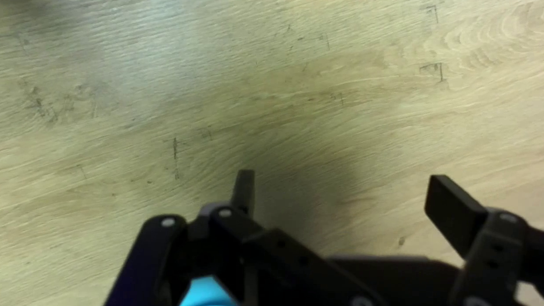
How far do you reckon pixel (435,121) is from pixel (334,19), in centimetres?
17.4 centimetres.
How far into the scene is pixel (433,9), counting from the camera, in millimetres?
344 millimetres.
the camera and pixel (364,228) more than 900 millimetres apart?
No.
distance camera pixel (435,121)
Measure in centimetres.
38.4 centimetres.
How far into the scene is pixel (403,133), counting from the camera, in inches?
14.9 inches.
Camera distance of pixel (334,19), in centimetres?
32.2 centimetres.
